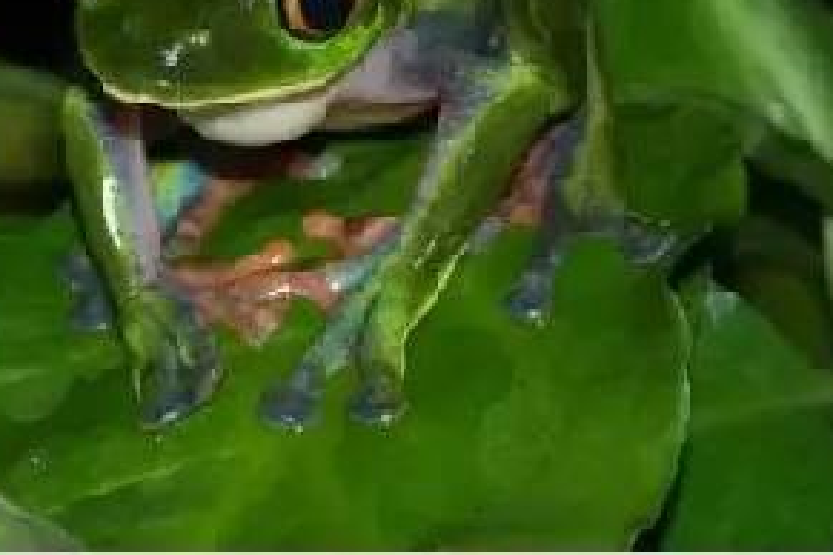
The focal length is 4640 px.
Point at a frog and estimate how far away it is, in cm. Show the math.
Location: (327, 61)
Edges: (64, 101), (608, 101)
Span in the image = 608 − 64 = 544 px
True span ≈ 4.2 cm
Depth = focal length × true span / span in the image = 4640 × 4.2 / 544 = 35.8 cm
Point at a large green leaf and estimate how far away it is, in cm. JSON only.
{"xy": [279, 487], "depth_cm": 34.3}
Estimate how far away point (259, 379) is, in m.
0.351
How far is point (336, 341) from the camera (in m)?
0.349
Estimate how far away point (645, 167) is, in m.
0.368
